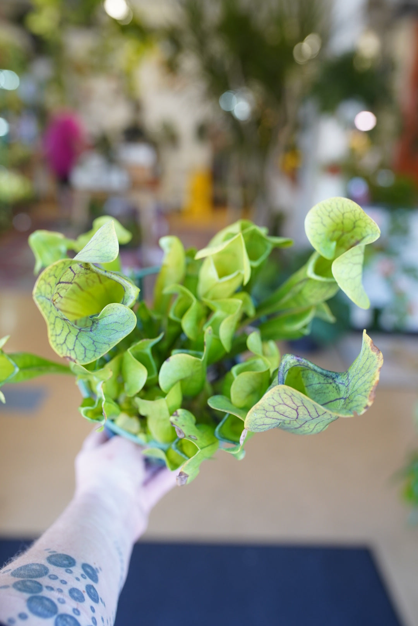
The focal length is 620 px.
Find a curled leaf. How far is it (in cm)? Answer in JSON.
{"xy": [317, 393], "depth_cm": 40.8}
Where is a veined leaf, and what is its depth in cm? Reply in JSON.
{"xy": [87, 300], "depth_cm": 42.8}
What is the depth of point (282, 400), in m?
0.386
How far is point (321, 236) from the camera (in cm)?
42.4
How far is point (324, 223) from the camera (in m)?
0.423
